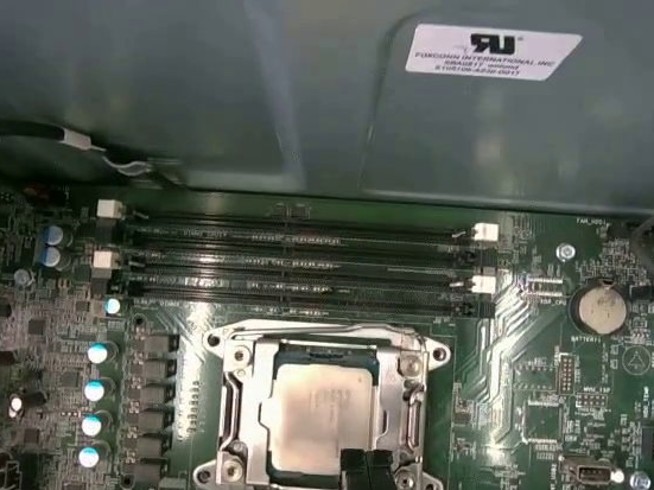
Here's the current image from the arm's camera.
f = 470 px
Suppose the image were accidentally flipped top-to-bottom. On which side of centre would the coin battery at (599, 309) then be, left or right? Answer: Right.
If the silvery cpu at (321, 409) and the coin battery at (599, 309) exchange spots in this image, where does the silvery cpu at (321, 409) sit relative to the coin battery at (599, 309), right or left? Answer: Right.
